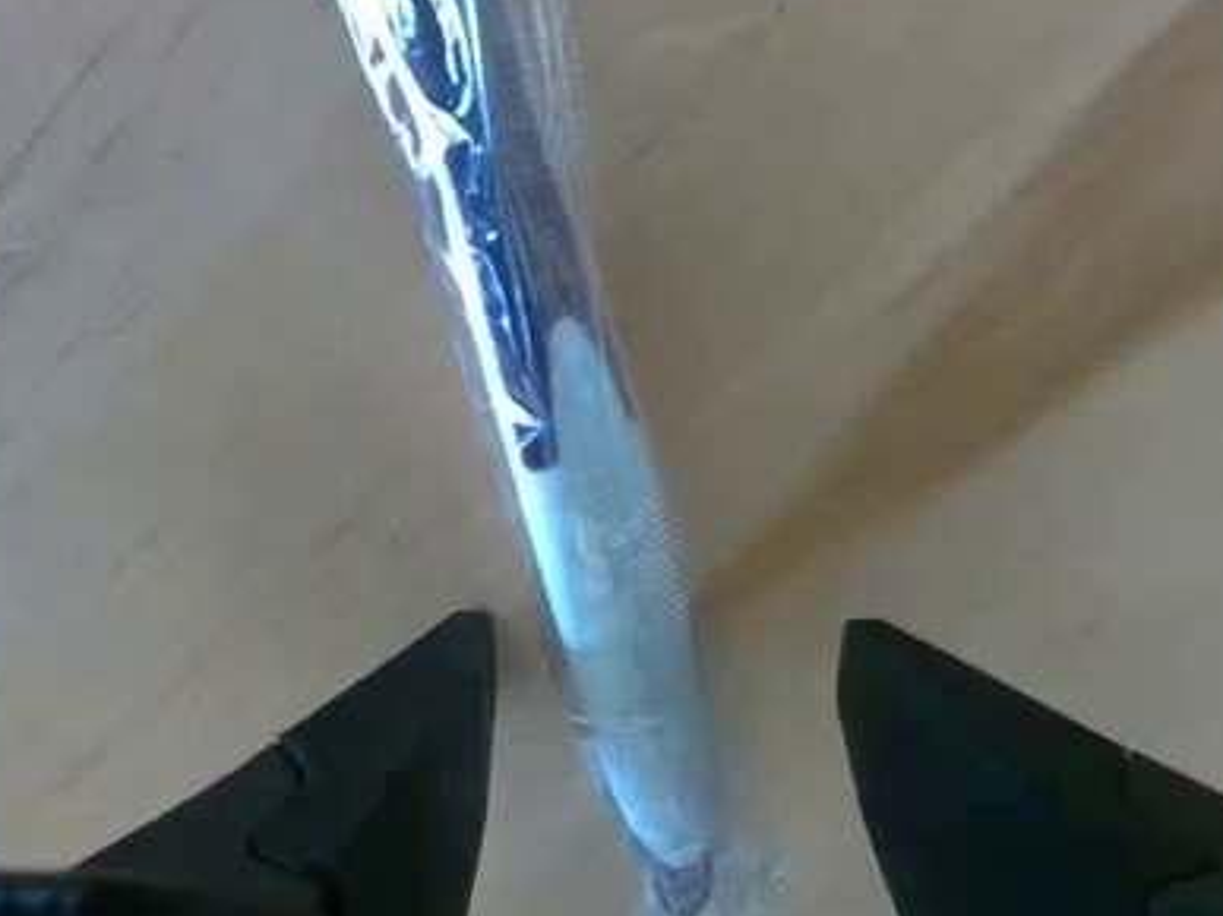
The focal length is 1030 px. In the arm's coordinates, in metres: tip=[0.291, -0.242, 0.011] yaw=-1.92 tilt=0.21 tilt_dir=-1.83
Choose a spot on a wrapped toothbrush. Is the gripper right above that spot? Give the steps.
Wrapped toothbrush: pixel (560, 453)
Going straight down, the gripper lands at: (651, 646)
Gap right in the picture ≈ -0.010 m
Gap up in the picture ≈ 0.024 m
Picture right, in the arm's axes = (cos(yaw), sin(yaw)) = (cos(-1.92), sin(-1.92)) = (-0.342, -0.940)
Picture up, in the arm's axes = (-sin(yaw), cos(yaw)) = (0.940, -0.342)
Move = gap right * picture right + gap up * picture up = -0.010 * (-0.342, -0.940) + 0.024 * (0.940, -0.342) = (0.026, 0.001) m
Target = tip + move = (0.291, -0.242) + (0.026, 0.001) = (0.317, -0.241) m
Length of the move = sqrt(0.026^2 + 0.001^2) = 0.026 m
Lined up (within 0.02 m)? 0.026 >= 0.02, so no
